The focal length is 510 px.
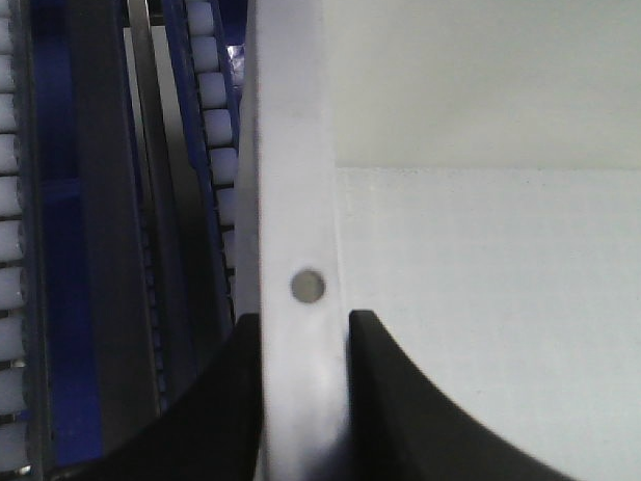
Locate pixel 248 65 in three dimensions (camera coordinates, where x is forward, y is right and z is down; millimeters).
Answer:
(124, -17, -42)

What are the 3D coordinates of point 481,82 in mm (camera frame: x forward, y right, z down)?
(252, 78, -77)

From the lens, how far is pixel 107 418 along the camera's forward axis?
1.057ft

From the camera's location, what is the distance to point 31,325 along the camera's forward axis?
1.143ft

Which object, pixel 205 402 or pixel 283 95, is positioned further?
pixel 283 95

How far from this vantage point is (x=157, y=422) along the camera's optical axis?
75mm

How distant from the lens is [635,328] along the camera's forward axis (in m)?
0.34

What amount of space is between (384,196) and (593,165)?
0.496ft

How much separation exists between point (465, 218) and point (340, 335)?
27.1 cm

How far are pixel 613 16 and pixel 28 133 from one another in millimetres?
377

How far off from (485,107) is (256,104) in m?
0.19

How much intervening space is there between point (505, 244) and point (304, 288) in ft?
0.92

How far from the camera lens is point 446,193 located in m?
0.35

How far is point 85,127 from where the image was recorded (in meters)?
0.38

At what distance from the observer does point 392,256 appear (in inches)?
13.02

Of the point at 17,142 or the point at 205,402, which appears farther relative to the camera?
the point at 17,142

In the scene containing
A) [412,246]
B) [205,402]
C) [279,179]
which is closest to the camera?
[205,402]

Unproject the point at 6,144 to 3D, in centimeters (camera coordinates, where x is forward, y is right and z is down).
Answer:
(37.7, -23.1, -7.1)

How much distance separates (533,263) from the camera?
34.7 centimetres

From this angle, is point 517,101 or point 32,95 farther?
point 32,95

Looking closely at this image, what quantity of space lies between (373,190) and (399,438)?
27.5 cm

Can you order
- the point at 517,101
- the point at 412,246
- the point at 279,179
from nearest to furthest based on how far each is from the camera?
the point at 279,179 → the point at 517,101 → the point at 412,246

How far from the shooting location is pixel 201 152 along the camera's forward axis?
1.175 feet
